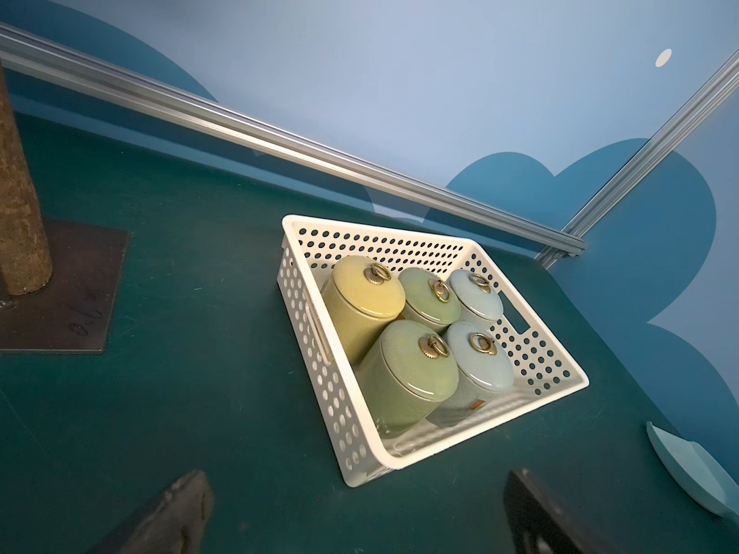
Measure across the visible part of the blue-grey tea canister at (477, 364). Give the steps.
Physical size ≈ 8.3 cm
Edges: (466, 417), (485, 330)
Size in pixels = √((485 - 466)² + (417 - 330)²) = 89 px
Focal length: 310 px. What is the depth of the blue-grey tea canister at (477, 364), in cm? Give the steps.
Distance from the camera = focal length · physical size / size in pixels = 310 · 8.3 / 89 = 28.9 cm
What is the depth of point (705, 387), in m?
0.562
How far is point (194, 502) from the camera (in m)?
0.087
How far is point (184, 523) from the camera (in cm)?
8.2
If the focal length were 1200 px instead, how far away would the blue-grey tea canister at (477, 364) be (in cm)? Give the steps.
Distance from the camera = focal length · physical size / size in pixels = 1200 · 8.3 / 89 = 111.9 cm
